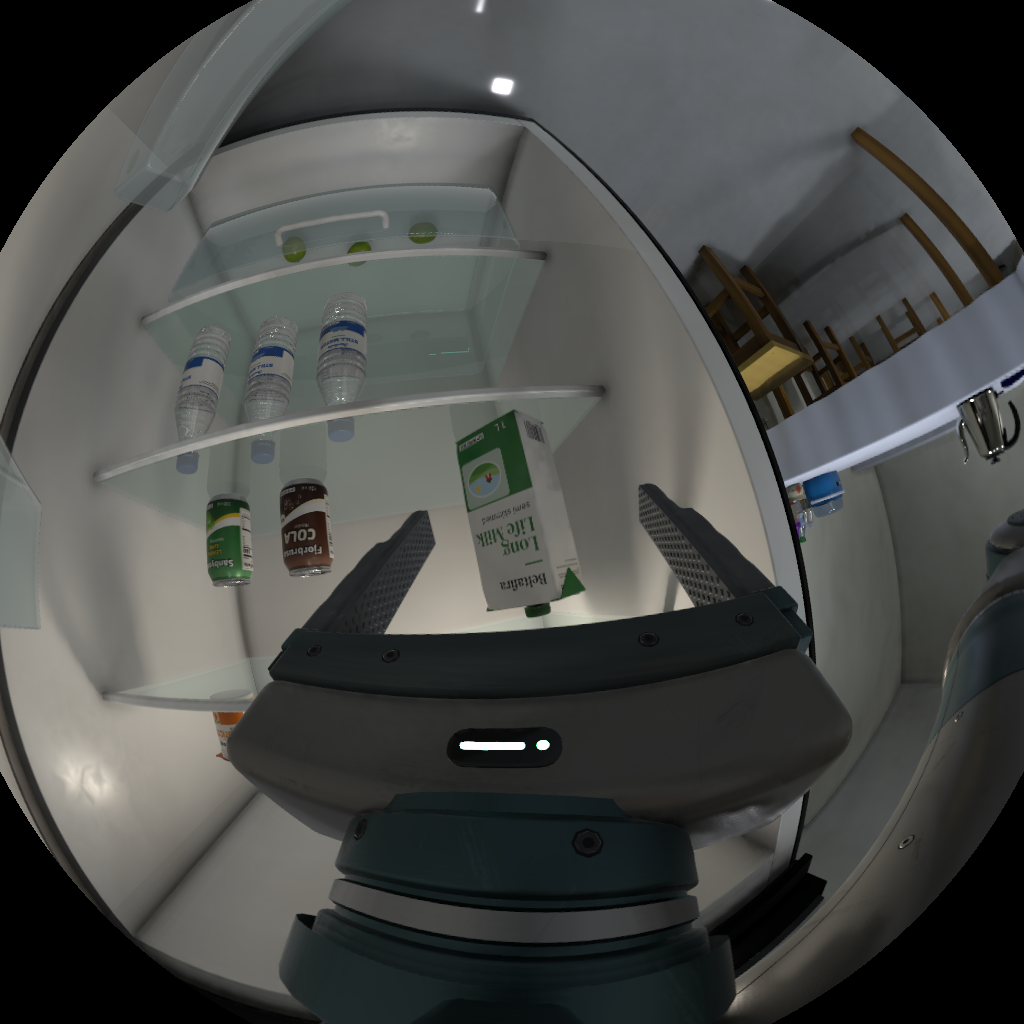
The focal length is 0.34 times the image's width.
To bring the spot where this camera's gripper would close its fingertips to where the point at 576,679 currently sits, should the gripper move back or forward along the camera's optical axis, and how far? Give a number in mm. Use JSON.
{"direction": "back", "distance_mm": 147}

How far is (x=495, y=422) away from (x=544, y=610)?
19.9 cm

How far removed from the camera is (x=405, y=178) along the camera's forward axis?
0.39 meters

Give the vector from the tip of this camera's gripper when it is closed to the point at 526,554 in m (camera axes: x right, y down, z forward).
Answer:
(0.000, 0.038, 0.115)

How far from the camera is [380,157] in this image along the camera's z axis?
331mm

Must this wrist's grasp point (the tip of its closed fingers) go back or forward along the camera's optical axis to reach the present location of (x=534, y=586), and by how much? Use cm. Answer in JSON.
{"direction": "forward", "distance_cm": 10.8}

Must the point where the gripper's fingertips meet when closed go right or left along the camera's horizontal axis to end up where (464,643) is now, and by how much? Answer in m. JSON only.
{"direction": "left", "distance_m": 0.024}

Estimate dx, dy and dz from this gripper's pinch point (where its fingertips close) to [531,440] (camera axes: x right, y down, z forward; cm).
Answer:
(0.7, -7.5, 13.7)

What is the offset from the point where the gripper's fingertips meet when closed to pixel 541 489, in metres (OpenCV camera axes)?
(0.015, -0.024, 0.124)

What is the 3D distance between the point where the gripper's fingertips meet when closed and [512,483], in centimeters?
13.2

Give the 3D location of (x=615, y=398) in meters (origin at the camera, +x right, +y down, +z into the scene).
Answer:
(0.105, -0.115, 0.327)

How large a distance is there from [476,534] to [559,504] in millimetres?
92

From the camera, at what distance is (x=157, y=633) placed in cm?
26.0

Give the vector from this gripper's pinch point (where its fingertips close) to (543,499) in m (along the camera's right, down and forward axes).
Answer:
(0.017, -0.014, 0.121)

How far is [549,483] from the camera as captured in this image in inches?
13.69

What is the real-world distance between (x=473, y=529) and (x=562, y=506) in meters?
0.10

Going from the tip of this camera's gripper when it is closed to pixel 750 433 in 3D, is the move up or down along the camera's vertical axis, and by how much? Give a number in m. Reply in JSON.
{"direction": "up", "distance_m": 0.058}

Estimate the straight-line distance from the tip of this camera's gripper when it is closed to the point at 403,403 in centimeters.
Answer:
16.4

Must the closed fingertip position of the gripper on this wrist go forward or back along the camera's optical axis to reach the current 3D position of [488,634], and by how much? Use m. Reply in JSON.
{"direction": "back", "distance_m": 0.130}

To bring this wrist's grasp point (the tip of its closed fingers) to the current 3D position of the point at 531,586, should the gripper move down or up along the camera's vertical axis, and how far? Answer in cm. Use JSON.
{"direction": "down", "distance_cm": 6.7}
